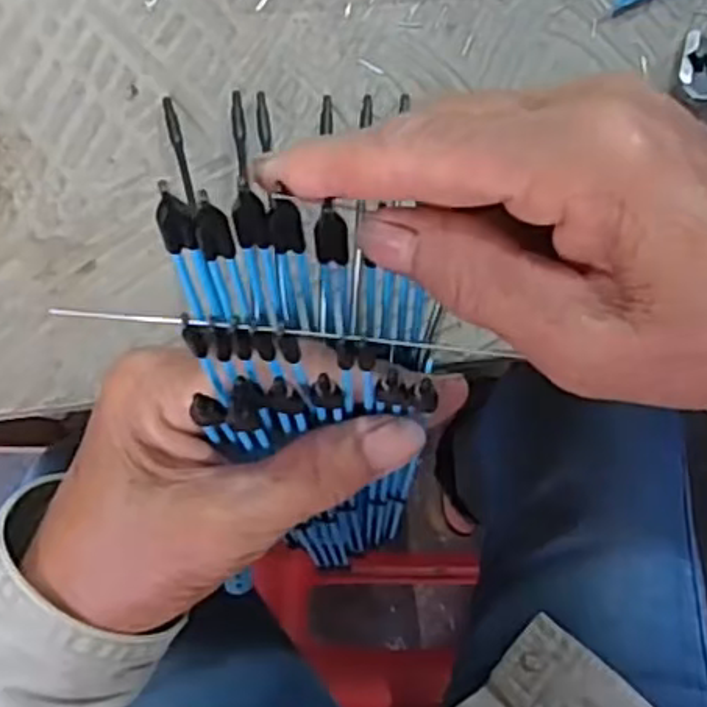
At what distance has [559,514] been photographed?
509mm

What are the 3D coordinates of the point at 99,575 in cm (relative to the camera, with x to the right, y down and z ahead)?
(-6.6, 5.8, 24.5)

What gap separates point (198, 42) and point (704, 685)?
0.431 meters

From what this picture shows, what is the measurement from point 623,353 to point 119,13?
0.261 metres

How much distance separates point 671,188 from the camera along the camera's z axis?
6.58 inches

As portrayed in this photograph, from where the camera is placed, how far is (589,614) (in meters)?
0.496

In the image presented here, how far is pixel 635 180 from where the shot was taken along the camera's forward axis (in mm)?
166

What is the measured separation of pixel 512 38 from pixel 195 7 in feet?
0.408

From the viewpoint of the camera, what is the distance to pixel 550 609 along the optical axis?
1.654 ft

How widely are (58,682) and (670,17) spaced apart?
319 mm

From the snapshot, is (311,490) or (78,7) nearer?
(311,490)

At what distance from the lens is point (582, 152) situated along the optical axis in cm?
16.7

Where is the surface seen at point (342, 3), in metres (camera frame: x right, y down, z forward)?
(-0.004, -0.138, 0.348)

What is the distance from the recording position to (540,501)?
520 millimetres

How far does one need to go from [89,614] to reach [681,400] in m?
0.164

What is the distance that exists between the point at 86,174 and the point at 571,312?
8.82 inches

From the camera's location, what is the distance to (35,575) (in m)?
0.253

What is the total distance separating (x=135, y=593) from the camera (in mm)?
245

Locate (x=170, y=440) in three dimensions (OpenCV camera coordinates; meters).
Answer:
(-0.047, 0.023, 0.241)
